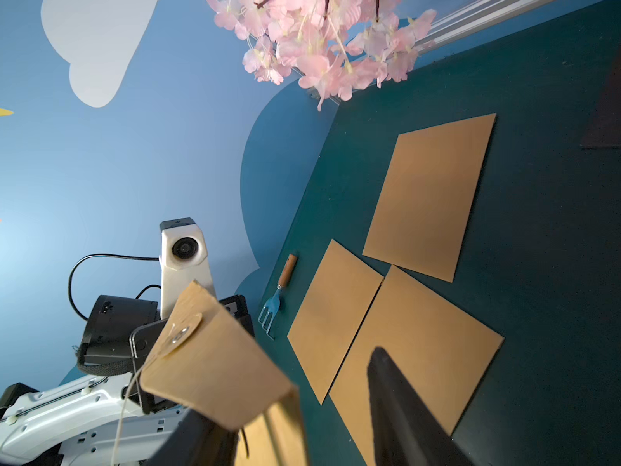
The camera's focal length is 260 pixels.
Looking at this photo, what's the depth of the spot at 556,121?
31.6 cm
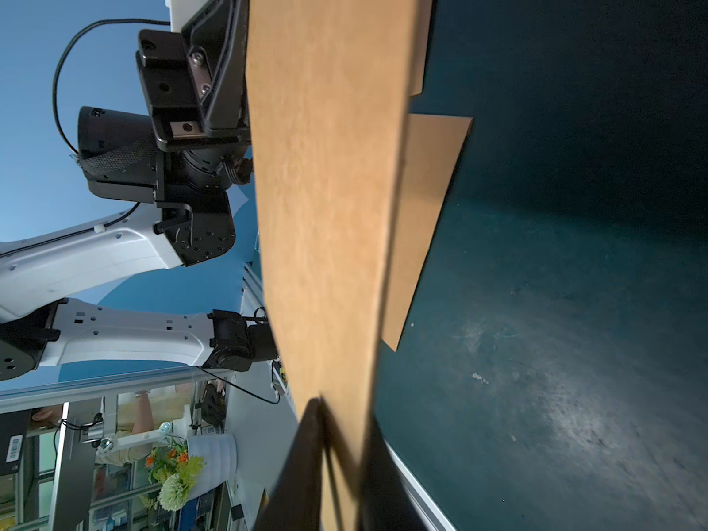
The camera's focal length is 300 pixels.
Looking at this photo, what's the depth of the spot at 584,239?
20.8 cm
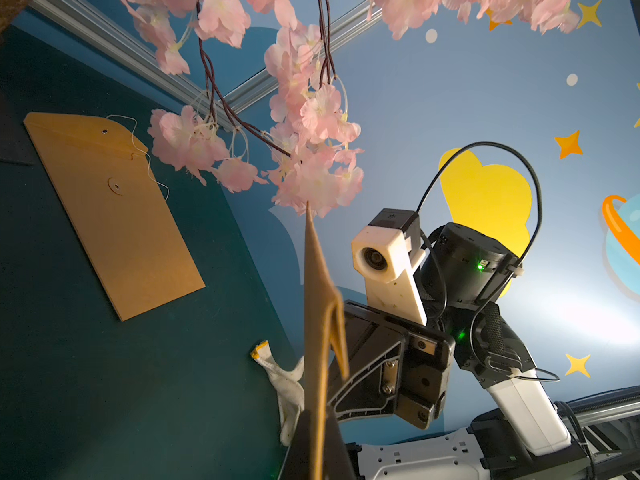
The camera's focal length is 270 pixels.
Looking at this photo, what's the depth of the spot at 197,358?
39.2 cm
